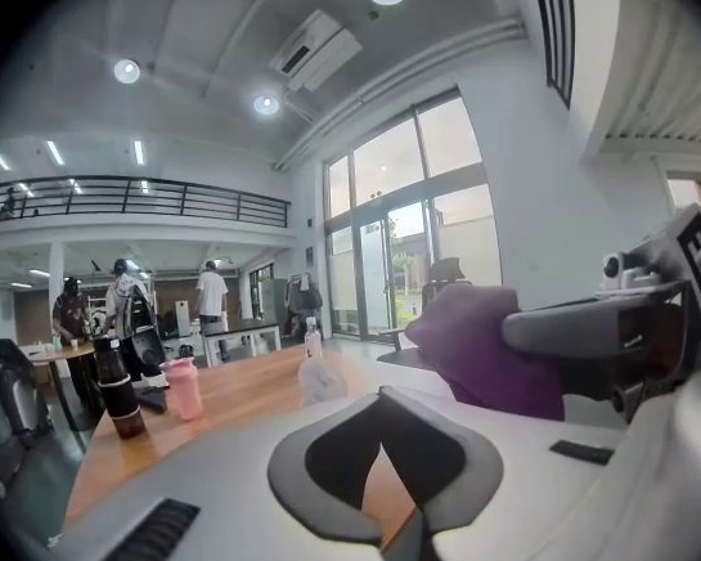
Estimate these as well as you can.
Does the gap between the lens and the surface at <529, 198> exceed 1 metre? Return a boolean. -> true
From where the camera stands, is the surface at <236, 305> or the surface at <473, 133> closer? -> the surface at <473, 133>
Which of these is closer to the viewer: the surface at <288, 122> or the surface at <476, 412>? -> the surface at <476, 412>
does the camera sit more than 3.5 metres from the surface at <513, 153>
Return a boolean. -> false
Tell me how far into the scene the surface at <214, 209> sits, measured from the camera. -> about 3.78 metres
